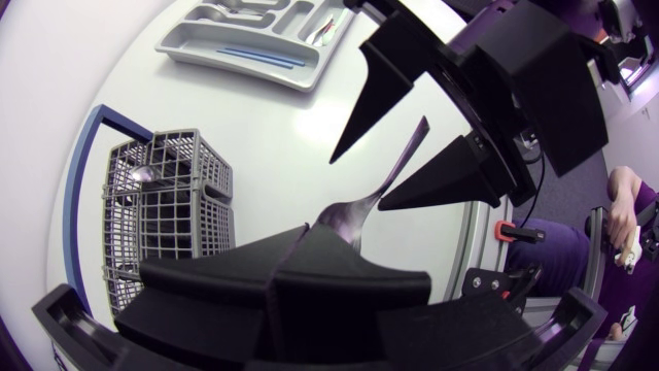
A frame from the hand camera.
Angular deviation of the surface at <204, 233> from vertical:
8 degrees
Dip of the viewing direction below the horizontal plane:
77 degrees
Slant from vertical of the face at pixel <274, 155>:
90 degrees
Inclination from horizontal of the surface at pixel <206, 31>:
85 degrees
